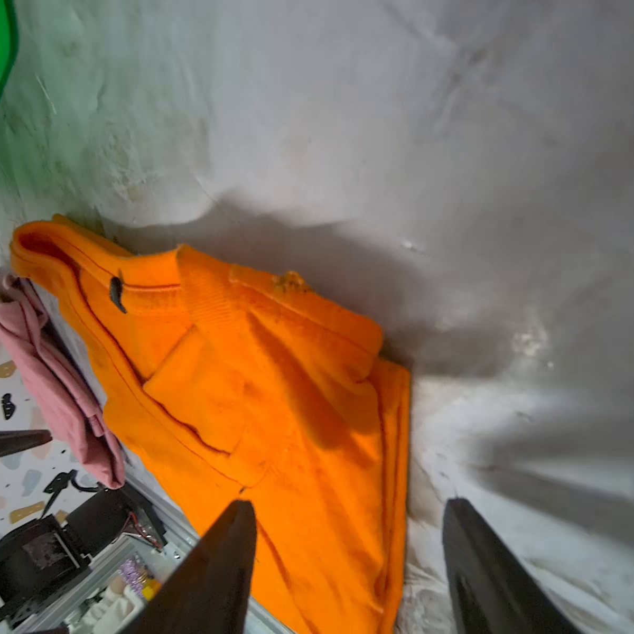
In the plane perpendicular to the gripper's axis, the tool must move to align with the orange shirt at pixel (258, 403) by 33 mm left and 8 mm up.
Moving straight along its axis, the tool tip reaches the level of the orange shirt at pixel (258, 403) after 33 mm.
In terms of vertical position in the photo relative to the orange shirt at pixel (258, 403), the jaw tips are further down.
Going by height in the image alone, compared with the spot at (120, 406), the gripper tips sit lower.
